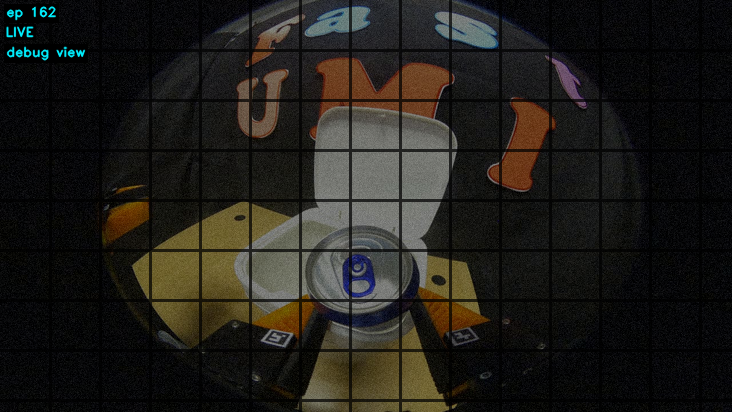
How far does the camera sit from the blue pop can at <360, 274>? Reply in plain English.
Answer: From the lens, the blue pop can at <360, 274> is about 97 mm away.
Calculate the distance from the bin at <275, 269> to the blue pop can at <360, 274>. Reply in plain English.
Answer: The estimated distance from the blue pop can at <360, 274> to the bin at <275, 269> is 163 mm.
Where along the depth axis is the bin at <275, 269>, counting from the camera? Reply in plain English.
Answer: The image puts the bin at <275, 269> at a depth of 203 mm.
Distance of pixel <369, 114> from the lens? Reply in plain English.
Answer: The distance from the camera to pixel <369, 114> is 193 mm.
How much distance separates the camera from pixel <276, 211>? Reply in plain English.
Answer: From where the picture was taken, pixel <276, 211> is about 695 mm away.
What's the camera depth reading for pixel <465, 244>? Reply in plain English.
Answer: From where the picture was taken, pixel <465, 244> is about 497 mm away.
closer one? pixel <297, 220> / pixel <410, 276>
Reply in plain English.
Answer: For pixel <297, 220> versus pixel <410, 276>, closer to the camera is pixel <410, 276>.
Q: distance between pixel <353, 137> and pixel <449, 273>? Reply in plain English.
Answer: Straight-line distance, pixel <353, 137> to pixel <449, 273>: 530 mm.
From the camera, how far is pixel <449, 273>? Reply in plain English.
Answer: Pixel <449, 273> appears at a camera distance of 516 mm.
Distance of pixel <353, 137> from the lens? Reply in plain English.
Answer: The z-distance from the camera to pixel <353, 137> is 216 mm.
